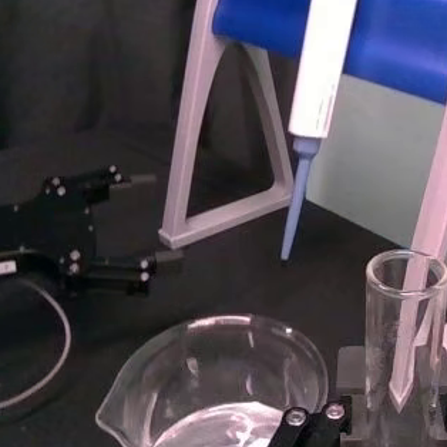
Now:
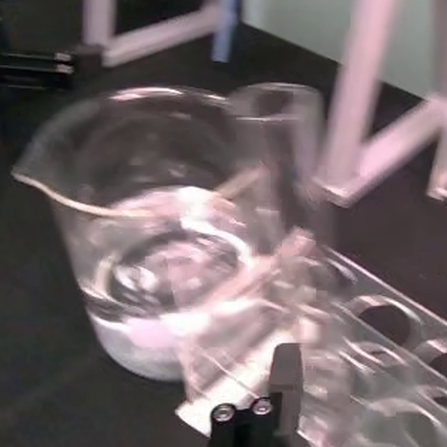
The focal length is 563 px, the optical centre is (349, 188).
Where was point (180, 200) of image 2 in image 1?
[242, 416]
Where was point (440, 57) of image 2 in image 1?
out of view
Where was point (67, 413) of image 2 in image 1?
out of view
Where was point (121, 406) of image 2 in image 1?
out of view
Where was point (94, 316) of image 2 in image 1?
out of view
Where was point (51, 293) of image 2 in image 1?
out of view
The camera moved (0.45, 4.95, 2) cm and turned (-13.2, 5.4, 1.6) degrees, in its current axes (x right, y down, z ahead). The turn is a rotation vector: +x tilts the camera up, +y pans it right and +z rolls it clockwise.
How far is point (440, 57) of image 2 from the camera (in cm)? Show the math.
Match in image 1: out of view, so can't triangulate
Depth by eye ≈ 44.9 cm
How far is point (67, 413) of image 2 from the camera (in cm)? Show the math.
Match in image 1: out of view, so can't triangulate
Depth by eye ≈ 26.4 cm
